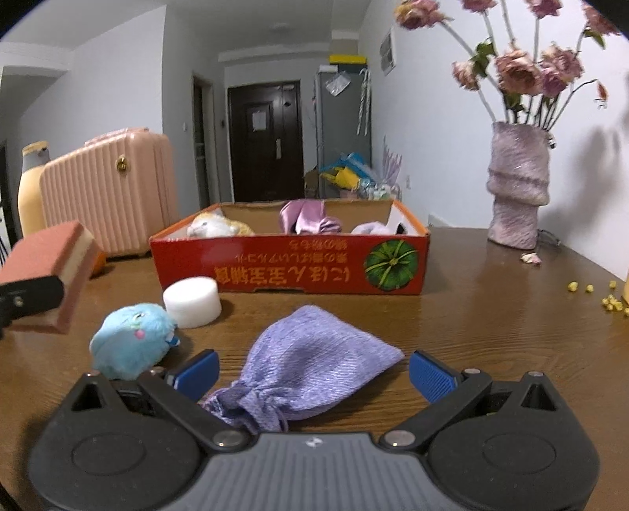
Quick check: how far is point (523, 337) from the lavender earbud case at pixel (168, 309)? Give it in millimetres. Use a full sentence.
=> The camera can't see the lavender earbud case from here.
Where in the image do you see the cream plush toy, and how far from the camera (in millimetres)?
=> (214, 227), 340 mm
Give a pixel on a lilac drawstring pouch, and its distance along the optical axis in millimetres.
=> (310, 373), 180 mm
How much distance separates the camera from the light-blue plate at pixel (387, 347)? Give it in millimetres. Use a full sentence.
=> I can't see the light-blue plate here.
